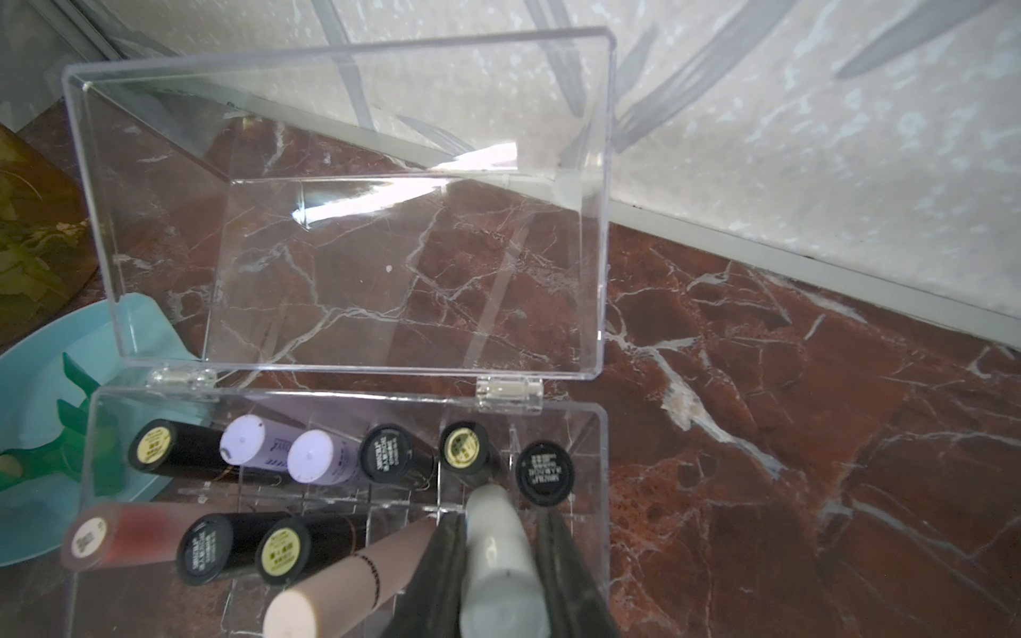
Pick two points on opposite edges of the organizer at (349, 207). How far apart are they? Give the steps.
Actual span ~ 34.4 cm
Edge pixels: (110, 305), (603, 311)
Span in pixels = sqrt((603 - 110)**2 + (311 - 305)**2) = 493 px
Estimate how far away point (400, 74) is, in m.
0.292
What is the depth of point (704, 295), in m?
0.229
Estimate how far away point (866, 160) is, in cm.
20.0
